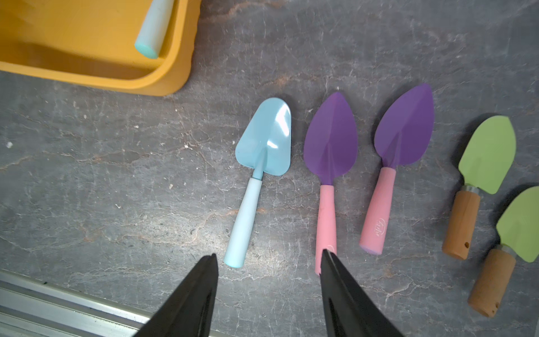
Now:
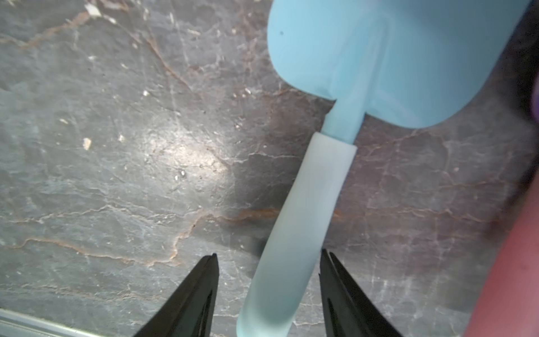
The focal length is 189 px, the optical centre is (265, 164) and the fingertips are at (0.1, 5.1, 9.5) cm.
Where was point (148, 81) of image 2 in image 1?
[198, 164]
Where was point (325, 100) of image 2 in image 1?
[252, 169]
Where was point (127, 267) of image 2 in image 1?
[170, 248]
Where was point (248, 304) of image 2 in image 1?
[228, 251]
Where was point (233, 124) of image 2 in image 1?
[225, 177]
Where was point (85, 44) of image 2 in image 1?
[181, 154]
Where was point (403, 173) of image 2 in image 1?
[282, 191]
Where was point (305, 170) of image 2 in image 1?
[247, 191]
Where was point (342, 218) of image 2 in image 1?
[265, 212]
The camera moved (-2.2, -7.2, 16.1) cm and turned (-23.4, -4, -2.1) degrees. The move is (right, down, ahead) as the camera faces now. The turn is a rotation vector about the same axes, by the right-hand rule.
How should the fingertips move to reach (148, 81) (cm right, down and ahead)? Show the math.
Match in image 1: (198, 164)
Lens distortion: small
Without the rotation = (198, 164) rotated by (23.4, 4, 2.1) degrees = (209, 81)
Shift in x = 209 − 148 = 61 px
Pixels from centre = 209 − 265 = -56 px
Depth = (focal length × move right − pixels from centre × move ahead) / shift = (189 × (-2.2) − (-56) × 16.1) / 61 = (-415.8 − (-901.6)) / 61 = 485.8 / 61 = 8.0 cm
Right of the camera ≈ -5.0 cm
Down from the camera ≈ -3.2 cm
From the fingertips = (right, down, depth) − fingertips = (-5.0, -3.2, 8.0) − (0.1, 5.1, 9.5) = (-5.1, -8.3, -1.5) cm
Between the fingers? no
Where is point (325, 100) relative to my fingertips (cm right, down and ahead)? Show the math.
Match in image 1: (252, 169)
Lens distortion: small
Without the rotation = (252, 169) rotated by (23.4, 4, 2.1) degrees = (266, 88)
Shift in x = 266 − 325 = -59 px
Pixels from centre = 266 − 265 = 1 px
Depth = (focal length × move right − pixels from centre × move ahead) / shift = (189 × (-2.2) − 1 × 16.1) / (-59) = (-415.8 − 16.1) / (-59) = -431.9 / (-59) = 7.3 cm
Right of the camera ≈ 2.3 cm
Down from the camera ≈ -2.3 cm
From the fingertips = (right, down, depth) − fingertips = (2.3, -2.3, 7.3) − (0.1, 5.1, 9.5) = (2.2, -7.4, -2.2) cm
Between the fingers? no
